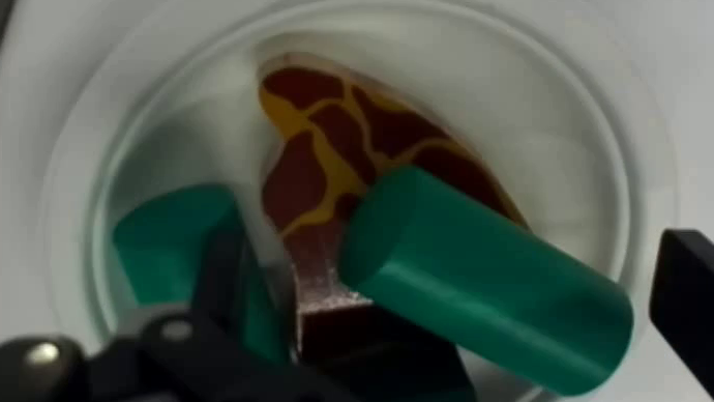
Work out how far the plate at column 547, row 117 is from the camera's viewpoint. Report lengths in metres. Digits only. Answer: 0.185
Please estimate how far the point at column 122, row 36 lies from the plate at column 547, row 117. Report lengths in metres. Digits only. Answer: 0.101
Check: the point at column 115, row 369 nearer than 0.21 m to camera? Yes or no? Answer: yes
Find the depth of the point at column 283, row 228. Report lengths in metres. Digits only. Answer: 0.170
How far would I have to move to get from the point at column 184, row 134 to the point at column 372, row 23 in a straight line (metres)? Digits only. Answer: 0.050
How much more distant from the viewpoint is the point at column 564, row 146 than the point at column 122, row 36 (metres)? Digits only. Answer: 0.027
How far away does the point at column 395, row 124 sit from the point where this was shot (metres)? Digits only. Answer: 0.169
